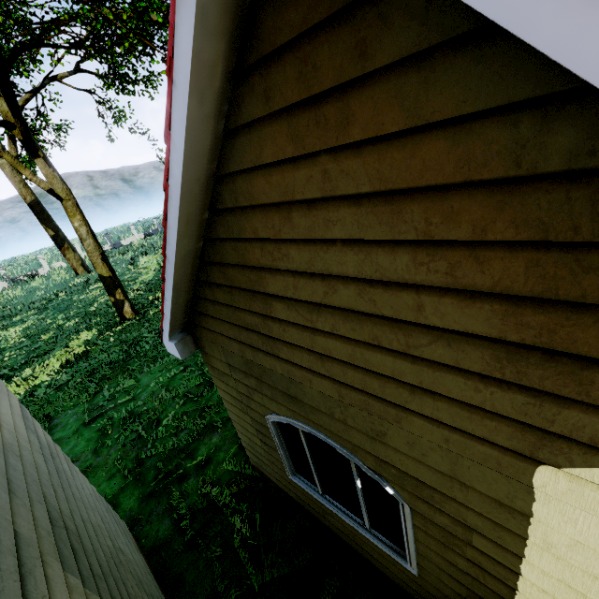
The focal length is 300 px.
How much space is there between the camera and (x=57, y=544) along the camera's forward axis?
217 centimetres

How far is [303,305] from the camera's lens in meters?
2.38

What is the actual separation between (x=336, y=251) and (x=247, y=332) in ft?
5.67

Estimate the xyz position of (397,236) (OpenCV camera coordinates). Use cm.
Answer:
(51, -33, 156)

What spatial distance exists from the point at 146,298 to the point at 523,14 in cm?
1906

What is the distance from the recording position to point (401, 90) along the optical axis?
1249 millimetres

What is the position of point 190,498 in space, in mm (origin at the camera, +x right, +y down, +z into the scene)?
(-2120, 3868, 5824)

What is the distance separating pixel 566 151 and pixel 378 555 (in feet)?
15.1

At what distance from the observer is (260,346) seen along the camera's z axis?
3.20 metres

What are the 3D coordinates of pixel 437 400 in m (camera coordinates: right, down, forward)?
(0.89, 0.65, 1.93)

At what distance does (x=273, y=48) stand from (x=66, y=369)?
14131mm

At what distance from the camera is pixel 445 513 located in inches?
95.3

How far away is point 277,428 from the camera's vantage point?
4.06 metres

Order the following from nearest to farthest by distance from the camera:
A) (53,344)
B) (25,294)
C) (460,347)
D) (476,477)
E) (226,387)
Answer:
(460,347), (476,477), (226,387), (53,344), (25,294)

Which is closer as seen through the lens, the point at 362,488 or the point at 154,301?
the point at 362,488

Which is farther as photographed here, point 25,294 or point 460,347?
point 25,294

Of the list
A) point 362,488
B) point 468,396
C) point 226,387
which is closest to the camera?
point 468,396

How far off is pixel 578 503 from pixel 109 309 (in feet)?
65.0

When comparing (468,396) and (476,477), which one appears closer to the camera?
(468,396)

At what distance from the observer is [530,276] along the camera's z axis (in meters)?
1.26

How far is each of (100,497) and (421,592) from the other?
15.7 ft

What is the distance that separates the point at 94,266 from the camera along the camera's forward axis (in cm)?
1398

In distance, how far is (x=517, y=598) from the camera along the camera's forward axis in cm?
232
